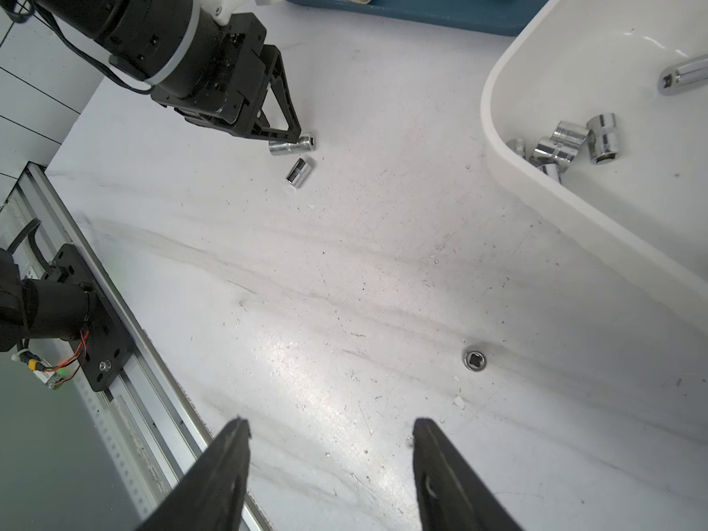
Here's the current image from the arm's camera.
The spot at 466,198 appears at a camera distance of 256 mm.
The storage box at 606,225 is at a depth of 169 mm.
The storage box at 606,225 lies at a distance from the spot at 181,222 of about 384 mm.
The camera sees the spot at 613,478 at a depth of 201 mm.
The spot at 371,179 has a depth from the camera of 283 mm.
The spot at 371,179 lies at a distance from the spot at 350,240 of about 58 mm.
